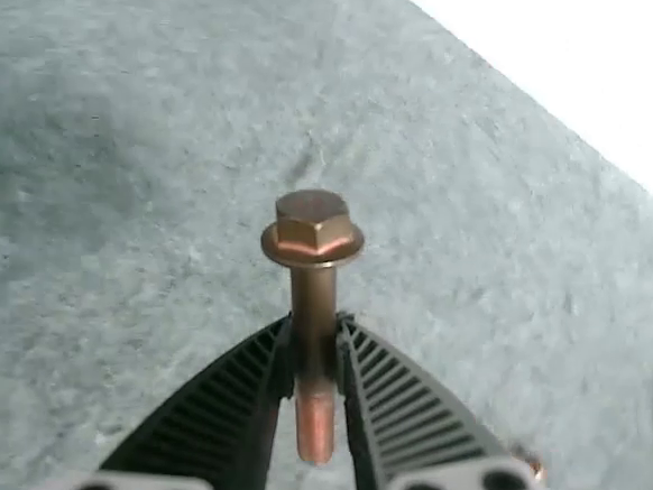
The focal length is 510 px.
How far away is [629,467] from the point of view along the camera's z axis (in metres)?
0.324

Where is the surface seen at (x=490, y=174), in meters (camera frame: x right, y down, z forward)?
(0.125, -0.054, 0.384)

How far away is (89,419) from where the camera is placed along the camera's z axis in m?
0.237

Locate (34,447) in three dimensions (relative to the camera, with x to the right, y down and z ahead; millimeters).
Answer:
(-131, 91, 226)

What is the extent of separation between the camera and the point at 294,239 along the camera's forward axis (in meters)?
0.112

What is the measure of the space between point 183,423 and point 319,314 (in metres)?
0.041

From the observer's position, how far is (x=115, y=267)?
26.8 centimetres

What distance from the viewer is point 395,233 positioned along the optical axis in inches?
13.14

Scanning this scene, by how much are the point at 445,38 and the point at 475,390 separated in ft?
0.931

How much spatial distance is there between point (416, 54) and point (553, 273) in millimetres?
199

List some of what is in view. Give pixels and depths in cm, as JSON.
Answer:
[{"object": "copper bolt", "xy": [312, 289], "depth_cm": 11.8}]

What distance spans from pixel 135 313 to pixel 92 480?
19.9 centimetres

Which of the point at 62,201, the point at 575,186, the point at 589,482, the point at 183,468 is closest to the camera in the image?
the point at 183,468

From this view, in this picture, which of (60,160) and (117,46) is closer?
(60,160)

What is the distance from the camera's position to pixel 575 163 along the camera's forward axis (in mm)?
420

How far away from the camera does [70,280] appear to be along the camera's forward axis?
0.258 m

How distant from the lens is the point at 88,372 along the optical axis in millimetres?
245

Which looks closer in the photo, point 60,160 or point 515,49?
point 60,160
